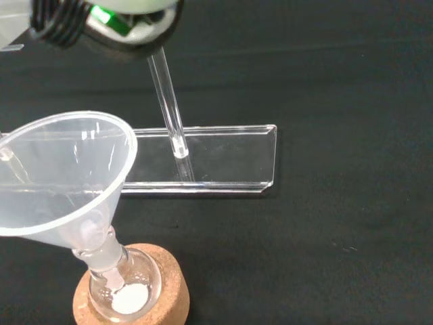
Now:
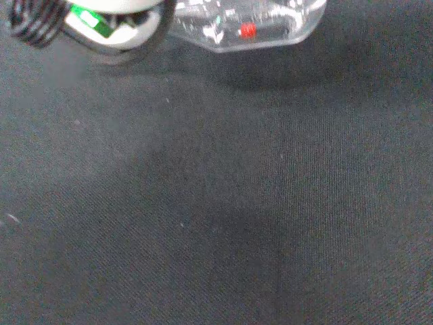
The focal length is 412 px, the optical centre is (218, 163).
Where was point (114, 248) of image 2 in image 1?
[413, 258]
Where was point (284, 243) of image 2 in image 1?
out of view
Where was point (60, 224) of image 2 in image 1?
[379, 249]
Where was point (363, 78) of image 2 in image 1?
out of view
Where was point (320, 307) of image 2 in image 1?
out of view
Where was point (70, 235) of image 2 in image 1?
[387, 253]
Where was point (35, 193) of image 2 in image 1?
[358, 236]
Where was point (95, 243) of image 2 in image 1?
[402, 256]
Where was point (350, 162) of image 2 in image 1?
out of view
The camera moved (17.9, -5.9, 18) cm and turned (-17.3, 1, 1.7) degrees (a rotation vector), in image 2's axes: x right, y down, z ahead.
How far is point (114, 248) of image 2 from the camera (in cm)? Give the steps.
In image 1: (413, 258)
Lens distortion: small
Without the rotation = (413, 258) rotated by (17.3, -1, -1.7) degrees = (401, 126)
Parallax in x = 401 - 114 = 287 px
Pixels from centre = 401 - 218 = 183 px
Depth = (focal length · move right - pixels from centre · move ahead) / parallax = (412 · 17.9 - 183 · 18) / 287 = (7374.8 - 3294) / 287 = 4080.8 / 287 = 14.2 cm
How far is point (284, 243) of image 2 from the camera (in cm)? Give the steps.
In image 1: out of view, so can't triangulate
Depth ≈ 13.5 cm
